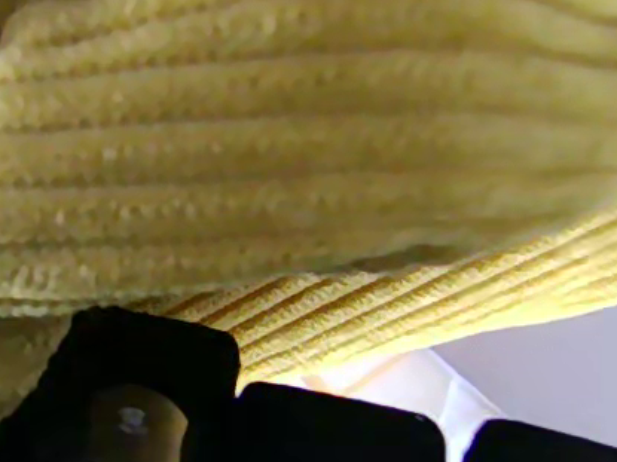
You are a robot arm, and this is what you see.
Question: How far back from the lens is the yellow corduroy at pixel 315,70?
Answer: Maybe 0.084m.

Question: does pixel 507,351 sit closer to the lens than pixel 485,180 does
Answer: no

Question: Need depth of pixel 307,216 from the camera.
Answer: Looks like 0.086m.

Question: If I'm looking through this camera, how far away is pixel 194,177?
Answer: Approximately 0.081m.

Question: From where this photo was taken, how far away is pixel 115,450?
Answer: The camera is 0.092m from pixel 115,450.

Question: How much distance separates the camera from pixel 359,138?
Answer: Approximately 0.086m.

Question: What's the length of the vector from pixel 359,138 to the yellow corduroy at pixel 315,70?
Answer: Somewhere around 0.008m.

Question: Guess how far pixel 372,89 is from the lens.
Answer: The depth is 0.086m.

